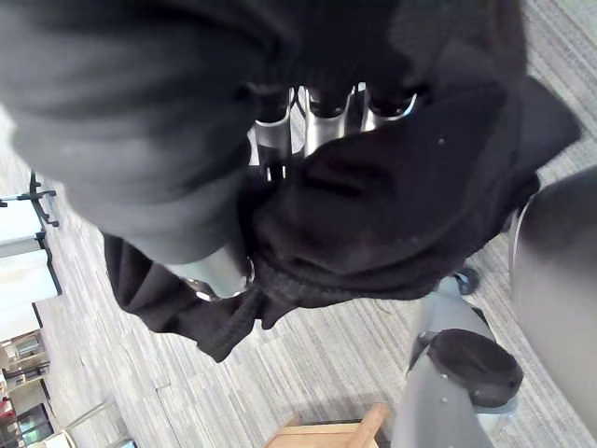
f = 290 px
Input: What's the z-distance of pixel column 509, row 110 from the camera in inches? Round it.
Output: 5
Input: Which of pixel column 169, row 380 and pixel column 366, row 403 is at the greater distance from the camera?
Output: pixel column 169, row 380
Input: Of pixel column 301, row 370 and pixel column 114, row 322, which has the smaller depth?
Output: pixel column 301, row 370
